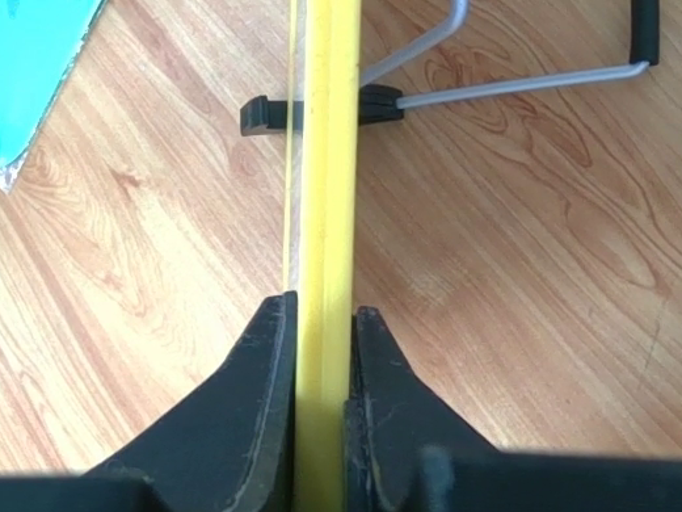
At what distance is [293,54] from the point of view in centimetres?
39.5

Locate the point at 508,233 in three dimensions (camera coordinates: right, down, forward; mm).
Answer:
(68, -10, 349)

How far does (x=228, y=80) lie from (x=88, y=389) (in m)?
0.18

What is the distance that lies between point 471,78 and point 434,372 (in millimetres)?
125

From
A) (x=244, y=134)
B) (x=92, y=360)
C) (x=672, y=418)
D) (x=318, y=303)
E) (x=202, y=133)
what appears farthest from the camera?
(x=92, y=360)

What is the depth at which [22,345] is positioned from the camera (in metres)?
0.48

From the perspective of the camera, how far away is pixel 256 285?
407mm

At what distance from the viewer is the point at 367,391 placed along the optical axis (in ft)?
0.33

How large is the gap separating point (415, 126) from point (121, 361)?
0.664ft

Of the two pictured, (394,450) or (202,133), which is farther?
(202,133)

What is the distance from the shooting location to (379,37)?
1.228 ft

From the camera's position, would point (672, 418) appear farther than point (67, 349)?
No

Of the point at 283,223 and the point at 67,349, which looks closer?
the point at 283,223

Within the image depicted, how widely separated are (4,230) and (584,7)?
0.34m

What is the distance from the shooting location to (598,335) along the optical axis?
0.33m

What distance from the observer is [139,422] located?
1.448ft

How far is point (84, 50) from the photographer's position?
460mm

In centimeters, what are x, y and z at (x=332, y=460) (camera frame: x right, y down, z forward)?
(-0.1, 2.0, 8.2)

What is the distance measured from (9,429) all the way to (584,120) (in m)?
0.36

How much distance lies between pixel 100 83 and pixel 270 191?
0.13 metres

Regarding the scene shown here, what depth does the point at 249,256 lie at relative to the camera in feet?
1.34

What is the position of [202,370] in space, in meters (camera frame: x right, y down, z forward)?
(-0.069, 0.057, 0.422)

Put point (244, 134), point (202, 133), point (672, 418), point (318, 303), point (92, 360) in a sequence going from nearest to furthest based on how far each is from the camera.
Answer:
point (318, 303) < point (672, 418) < point (244, 134) < point (202, 133) < point (92, 360)
